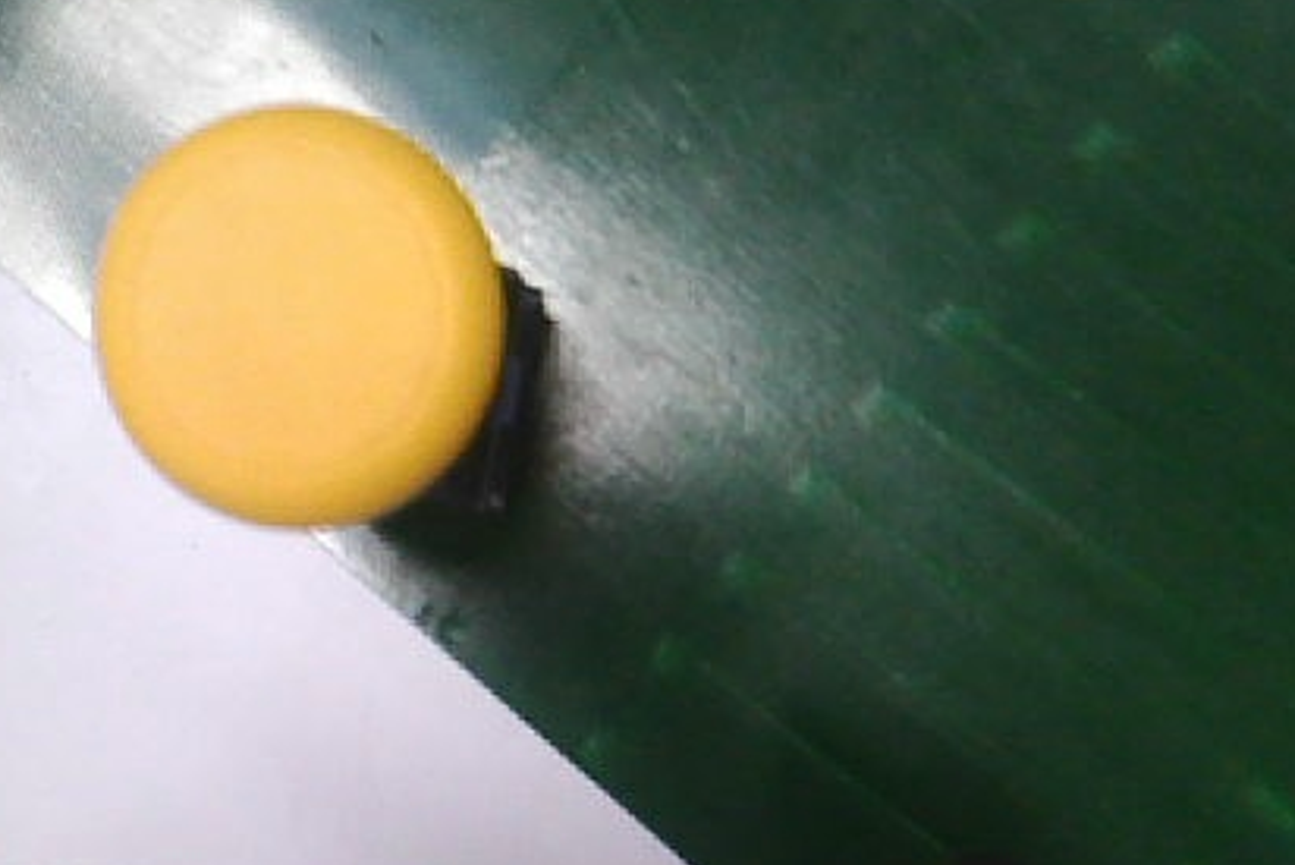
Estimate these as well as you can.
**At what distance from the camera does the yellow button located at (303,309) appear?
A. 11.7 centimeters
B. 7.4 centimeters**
A

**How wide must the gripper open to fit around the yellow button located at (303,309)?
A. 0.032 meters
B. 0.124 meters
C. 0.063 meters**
A

